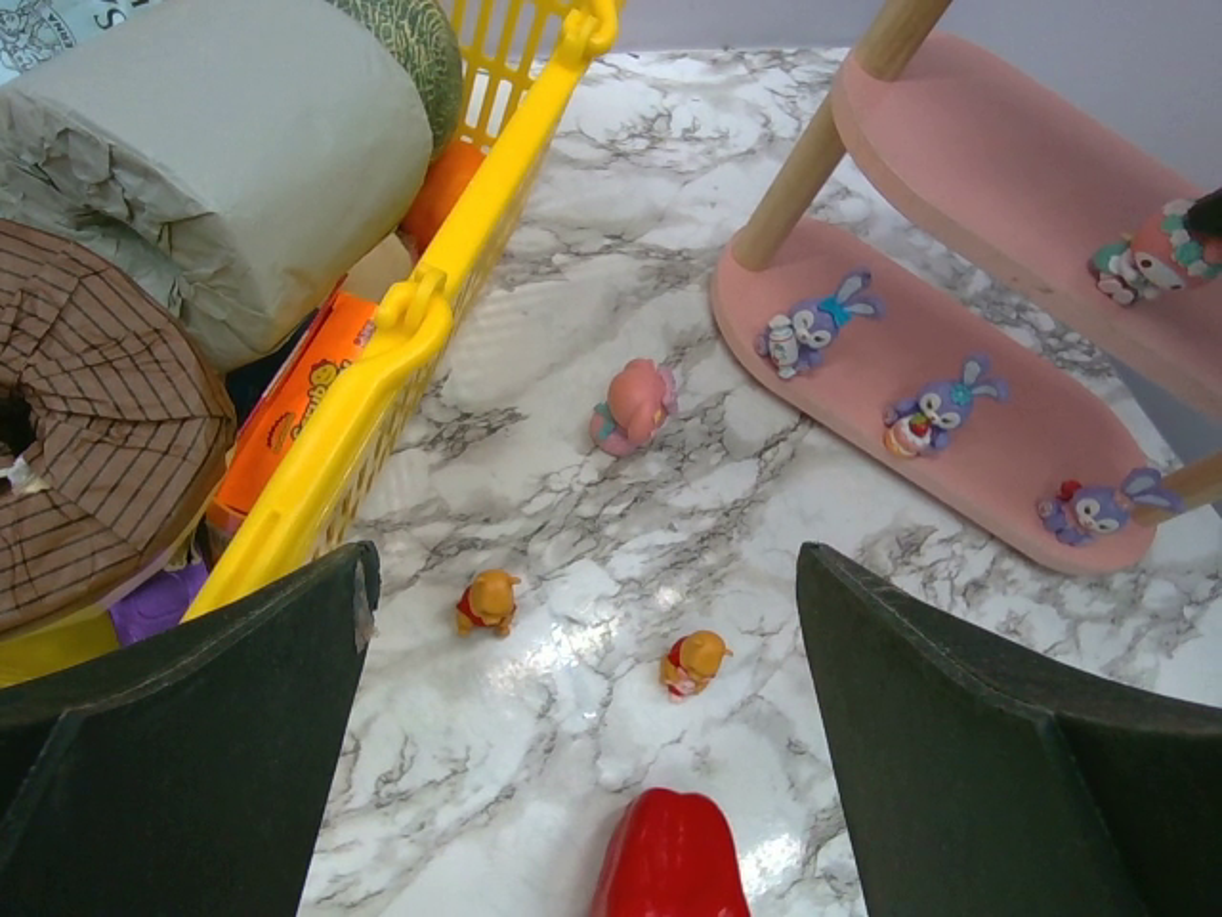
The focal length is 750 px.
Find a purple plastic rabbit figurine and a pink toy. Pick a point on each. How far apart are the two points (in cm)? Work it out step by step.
Purple plastic rabbit figurine: pixel (1083, 514), depth ~ 50.8 cm
Pink toy: pixel (638, 405), depth ~ 45.1 cm
Offset in the image plane ~ 31.5 cm
Depth offset = 50.8 - 45.1 = 5.7 cm
Total distance = sqrt(offset in the image plane**2 + depth offset**2) = sqrt(31.5**2 + 5.7**2) = 32.0 cm
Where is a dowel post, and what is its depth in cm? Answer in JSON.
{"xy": [881, 52], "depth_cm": 41.2}
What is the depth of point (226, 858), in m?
0.09
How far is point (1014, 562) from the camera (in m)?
0.55
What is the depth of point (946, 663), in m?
0.09
